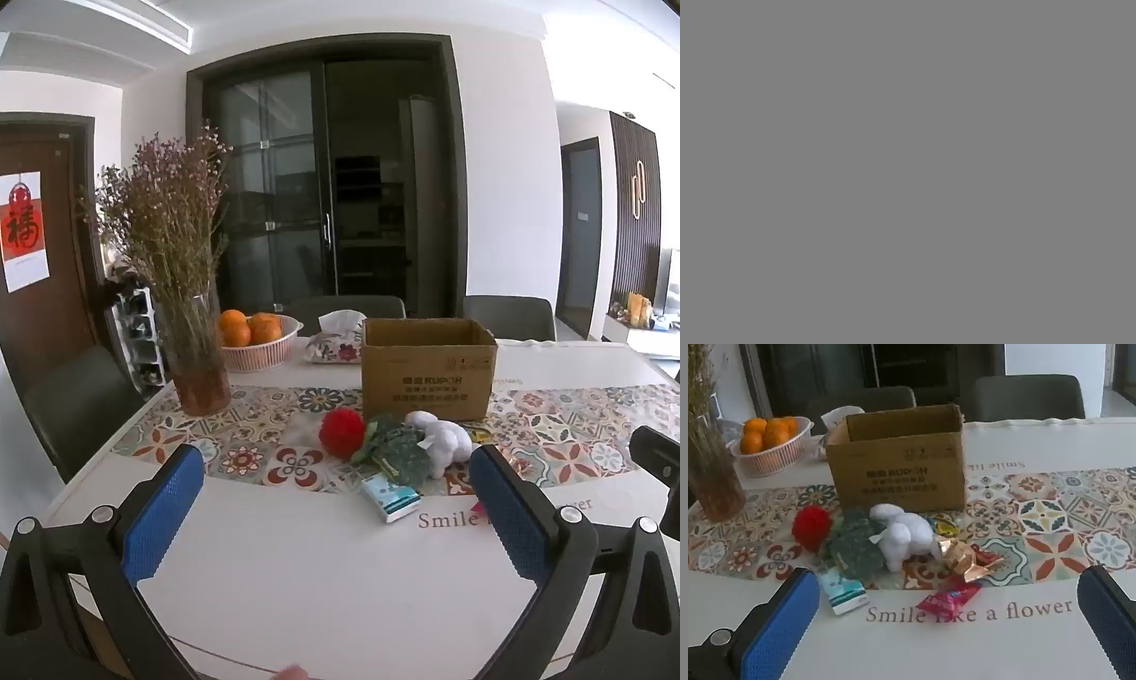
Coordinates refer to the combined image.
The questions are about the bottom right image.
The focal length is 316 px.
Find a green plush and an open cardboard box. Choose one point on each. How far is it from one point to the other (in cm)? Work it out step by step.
Green plush: at (855, 550), depth: about 43.8 cm
Open cardboard box: at (899, 466), depth: about 51.2 cm
Offset in the image plane: about 13.6 cm
Depth offset = 51.2 - 43.8 = 7.4 cm
Distance = sqrt(offset in the image plane^2 + depth offset^2) = sqrt(13.6^2 + 7.4^2) = 15.5 cm
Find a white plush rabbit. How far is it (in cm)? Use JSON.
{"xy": [904, 532], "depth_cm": 44.1}
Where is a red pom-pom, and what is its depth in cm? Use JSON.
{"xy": [811, 527], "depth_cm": 46.5}
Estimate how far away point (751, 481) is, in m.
0.736
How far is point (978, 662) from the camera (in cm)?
32.1
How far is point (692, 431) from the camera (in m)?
0.487
